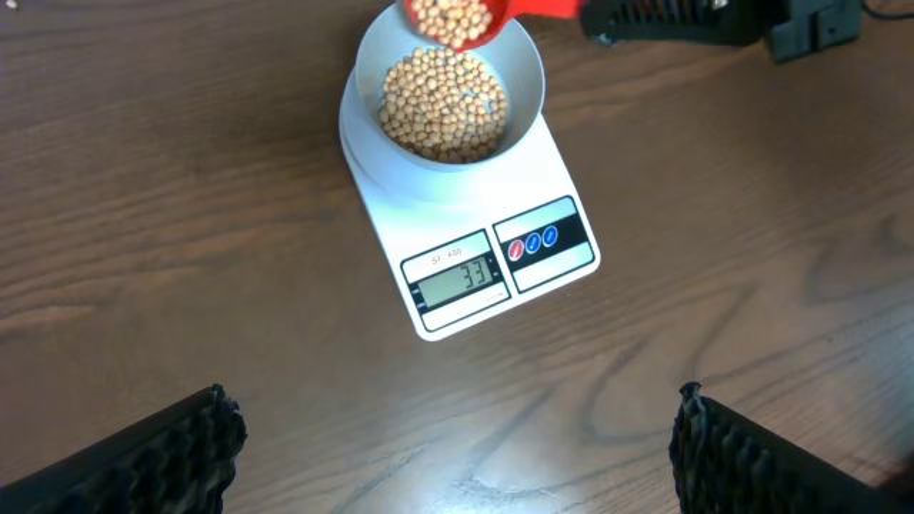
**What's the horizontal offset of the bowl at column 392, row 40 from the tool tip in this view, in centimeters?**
left 4.6 cm

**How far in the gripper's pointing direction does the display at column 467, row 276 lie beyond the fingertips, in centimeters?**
22.8 cm

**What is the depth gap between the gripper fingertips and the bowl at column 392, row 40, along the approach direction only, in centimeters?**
26.7 cm

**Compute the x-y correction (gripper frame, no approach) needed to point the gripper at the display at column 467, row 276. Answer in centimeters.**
right 0.5 cm and down 9.0 cm

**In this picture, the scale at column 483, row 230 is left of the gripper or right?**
right

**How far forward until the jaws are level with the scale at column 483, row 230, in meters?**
0.245 m

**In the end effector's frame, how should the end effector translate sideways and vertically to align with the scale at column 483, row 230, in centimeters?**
right 1.6 cm and down 6.1 cm

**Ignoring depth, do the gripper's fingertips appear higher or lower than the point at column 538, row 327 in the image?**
lower

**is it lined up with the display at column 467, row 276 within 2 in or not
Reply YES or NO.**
NO

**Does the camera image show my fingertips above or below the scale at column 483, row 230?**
below

